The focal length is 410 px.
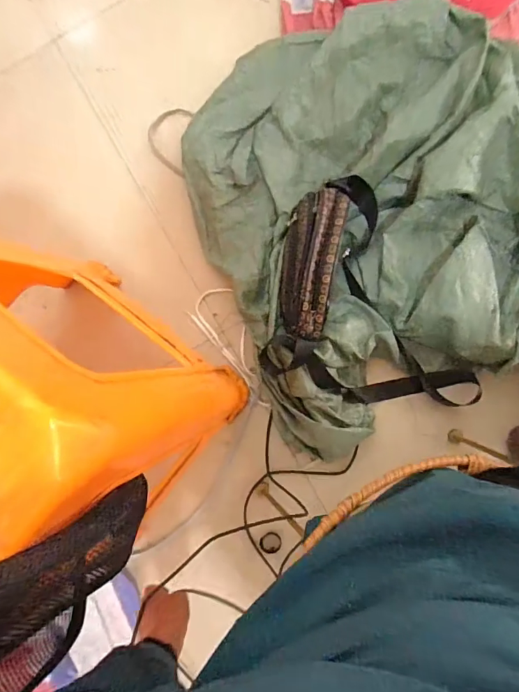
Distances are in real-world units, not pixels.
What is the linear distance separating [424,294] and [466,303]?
6.3 cm

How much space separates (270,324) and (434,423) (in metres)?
0.333

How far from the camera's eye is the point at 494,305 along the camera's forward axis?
630 mm

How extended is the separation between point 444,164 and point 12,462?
640 mm

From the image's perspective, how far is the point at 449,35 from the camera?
633 mm

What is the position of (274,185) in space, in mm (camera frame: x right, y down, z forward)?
(27, -267, 706)

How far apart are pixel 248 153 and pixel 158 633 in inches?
28.17

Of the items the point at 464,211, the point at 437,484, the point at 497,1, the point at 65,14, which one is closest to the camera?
the point at 437,484

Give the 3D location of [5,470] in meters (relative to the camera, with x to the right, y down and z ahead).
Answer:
(-0.156, 0.077, 0.258)

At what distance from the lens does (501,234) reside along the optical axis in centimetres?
64.9

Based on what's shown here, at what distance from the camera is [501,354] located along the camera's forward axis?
62.2 cm

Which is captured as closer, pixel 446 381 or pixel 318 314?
pixel 318 314

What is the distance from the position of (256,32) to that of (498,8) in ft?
1.417

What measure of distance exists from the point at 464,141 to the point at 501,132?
0.183ft

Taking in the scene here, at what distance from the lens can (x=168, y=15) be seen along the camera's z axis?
742 millimetres

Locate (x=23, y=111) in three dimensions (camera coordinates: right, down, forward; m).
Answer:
(-0.423, -0.419, 0.785)

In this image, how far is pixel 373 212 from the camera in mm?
692

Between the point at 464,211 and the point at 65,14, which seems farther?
the point at 65,14

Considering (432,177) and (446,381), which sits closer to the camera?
(432,177)

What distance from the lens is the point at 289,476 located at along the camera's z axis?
2.332ft

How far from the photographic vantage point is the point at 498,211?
2.104ft

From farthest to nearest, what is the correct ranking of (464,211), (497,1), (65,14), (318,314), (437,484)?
(65,14) > (497,1) > (464,211) > (318,314) > (437,484)

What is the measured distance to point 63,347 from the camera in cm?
75.3
